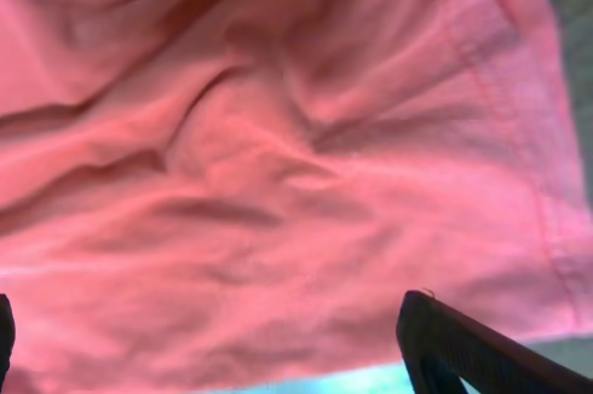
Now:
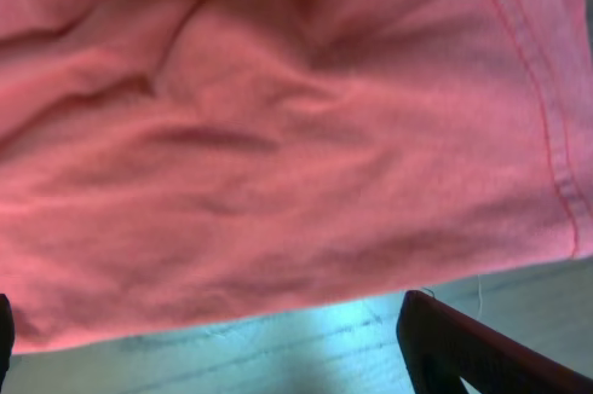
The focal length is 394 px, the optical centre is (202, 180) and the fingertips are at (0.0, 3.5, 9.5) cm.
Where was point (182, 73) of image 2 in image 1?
[192, 149]
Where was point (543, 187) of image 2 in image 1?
[540, 265]
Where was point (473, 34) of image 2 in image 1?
[465, 122]
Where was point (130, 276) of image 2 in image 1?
[136, 341]
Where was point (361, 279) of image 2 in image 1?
[365, 350]
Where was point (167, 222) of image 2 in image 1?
[175, 290]
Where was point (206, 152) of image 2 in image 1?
[214, 225]
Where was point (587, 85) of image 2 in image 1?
[576, 170]
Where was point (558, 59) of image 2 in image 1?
[547, 147]
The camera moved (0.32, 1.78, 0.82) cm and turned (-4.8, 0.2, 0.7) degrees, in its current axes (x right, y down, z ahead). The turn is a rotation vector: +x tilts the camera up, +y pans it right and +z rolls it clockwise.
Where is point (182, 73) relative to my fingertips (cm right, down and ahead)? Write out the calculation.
In image 1: (192, 149)
Lens distortion: small
Corrected for the turn = (192, 149) rotated by (4.8, -0.2, -0.7) degrees = (190, 116)
Parallax in y = 116 - 73 = 43 px
Pixels from centre = 116 - 180 = -64 px
Depth = (focal length * move down - pixels from centre * move ahead) / parallax = (394 * 1.78 - (-64) * 0.82) / 43 = (701.32 - (-52.48)) / 43 = 753.8 / 43 = 17.5 cm
Right of the camera = (x - centre x) * depth / focal length = (182 - 202) * 17.5 / 394 = -0.9 cm
Down from the camera = (y - centre y) * depth / focal length = (73 - 180) * 17.5 / 394 = -4.8 cm
Offset = (right, down, depth) - fingertips = (-0.9, -4.8, 17.5) - (0.0, 3.5, 9.5) = (-0.9, -8.3, 8.0) cm
Is that point where the fingertips would close? no
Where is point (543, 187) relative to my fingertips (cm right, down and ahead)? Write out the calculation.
In image 1: (540, 265)
Lens distortion: small
Corrected for the turn = (540, 265) rotated by (4.8, -0.2, -0.7) degrees = (534, 227)
Parallax in y = 227 - 187 = 40 px
Pixels from centre = 227 - 180 = 47 px
Depth = (focal length * move down - pixels from centre * move ahead) / parallax = (394 * 1.78 - 47 * 0.82) / 40 = (701.32 - 38.54) / 40 = 662.78 / 40 = 16.6 cm
Right of the camera ~ 14.6 cm
Down from the camera ~ 0.3 cm
Offset = (right, down, depth) - fingertips = (14.6, 0.3, 16.6) - (0.0, 3.5, 9.5) = (14.6, -3.2, 7.1) cm
Is that point where the fingertips would close? no
